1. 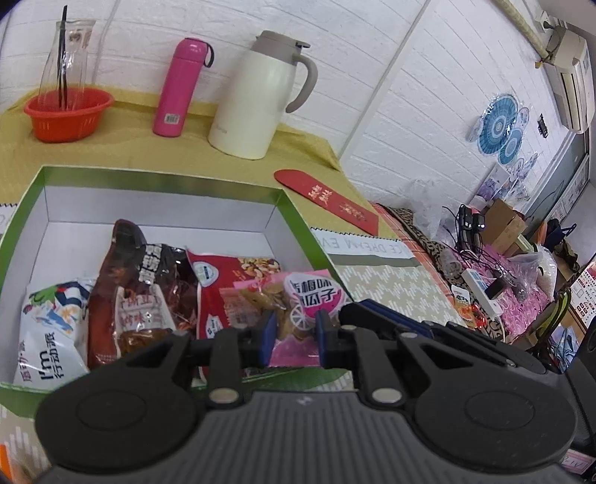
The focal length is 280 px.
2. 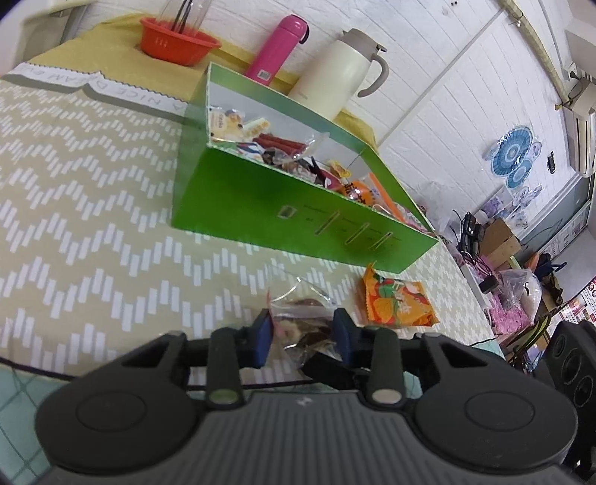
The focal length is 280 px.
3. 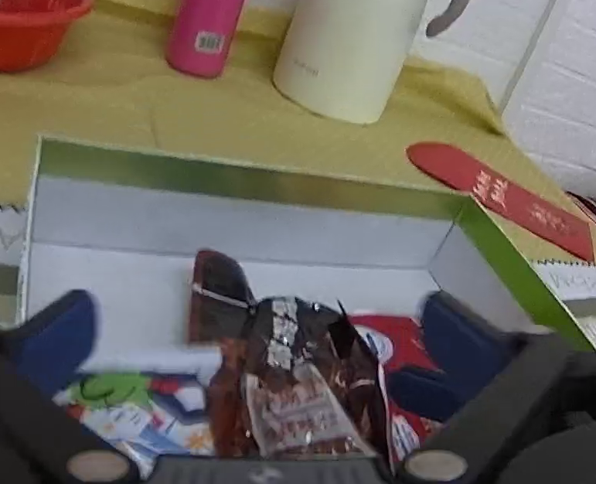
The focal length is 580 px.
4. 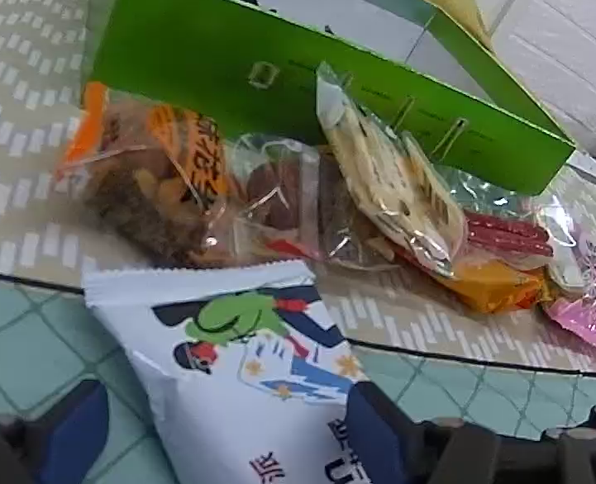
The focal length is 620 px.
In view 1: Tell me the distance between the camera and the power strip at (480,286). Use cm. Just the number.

73.7

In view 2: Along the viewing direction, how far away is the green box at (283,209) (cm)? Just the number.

19.3

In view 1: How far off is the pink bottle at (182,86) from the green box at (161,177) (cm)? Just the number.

29.7

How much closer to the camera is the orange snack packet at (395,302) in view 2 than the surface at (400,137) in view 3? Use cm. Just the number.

36.7

